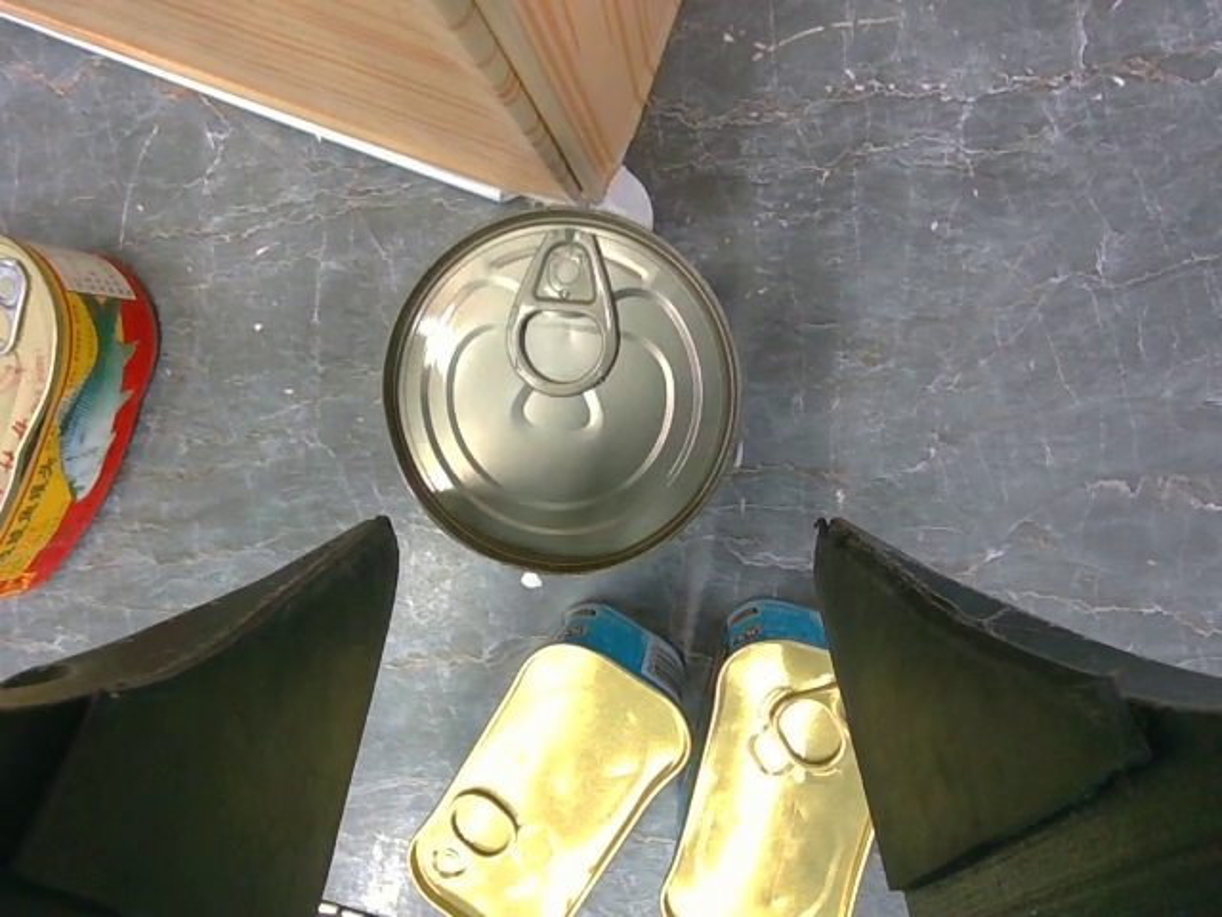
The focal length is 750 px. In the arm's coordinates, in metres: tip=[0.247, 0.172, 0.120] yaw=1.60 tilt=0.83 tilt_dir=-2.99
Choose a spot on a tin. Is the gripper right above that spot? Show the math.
Tin: pixel (587, 734)
Where the gripper would land: (605, 540)
Offset right in the picture ≈ -0.014 m
Offset up in the picture ≈ -0.069 m
Picture right, in the arm's axes = (cos(yaw), sin(yaw)) = (cos(1.60), sin(1.60)) = (-0.029, 1.000)
Picture up, in the arm's axes = (-sin(yaw), cos(yaw)) = (-1.000, -0.029)
Move = offset right × picture right + offset up × picture up = -0.014 × (-0.029, 1.000) + (-0.069) × (-1.000, -0.029) = (0.069, -0.012) m
Goal = tip + move = (0.247, 0.172) + (0.069, -0.012) = (0.316, 0.160) m
Length of the move = √(0.069² + (-0.012)²) = 0.070 m
Lined up (within 0.02 m)? 0.070 ≥ 0.02, so no
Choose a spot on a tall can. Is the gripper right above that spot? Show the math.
Tall can: pixel (79, 319)
Where the gripper would land: (605, 540)
Offset right in the picture ≈ -0.182 m
Offset up in the picture ≈ 0.057 m
Picture right, in the arm's axes = (cos(yaw), sin(yaw)) = (cos(1.60), sin(1.60)) = (-0.029, 1.000)
Picture up, in the arm's axes = (-sin(yaw), cos(yaw)) = (-1.000, -0.029)
Move = offset right × picture right + offset up × picture up = -0.182 × (-0.029, 1.000) + 0.057 × (-1.000, -0.029) = (-0.052, -0.184) m
Goal = tip + move = (0.247, 0.172) + (-0.052, -0.184) = (0.195, -0.012) m
Length of the move = √((-0.052)² + (-0.184)²) = 0.191 m
Lined up (within 0.02 m)? 0.191 ≥ 0.02, so no
